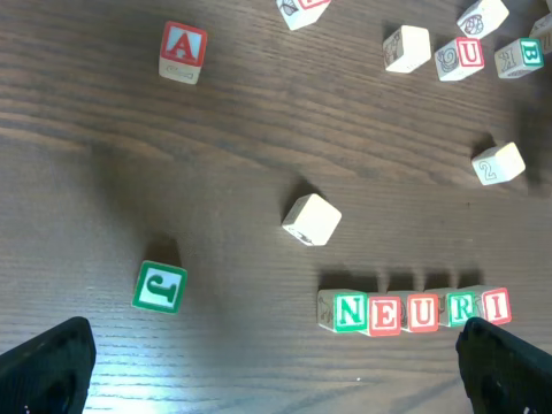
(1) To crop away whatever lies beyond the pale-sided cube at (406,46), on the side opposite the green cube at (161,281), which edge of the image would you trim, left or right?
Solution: Right
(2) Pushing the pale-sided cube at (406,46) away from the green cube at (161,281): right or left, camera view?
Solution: Right
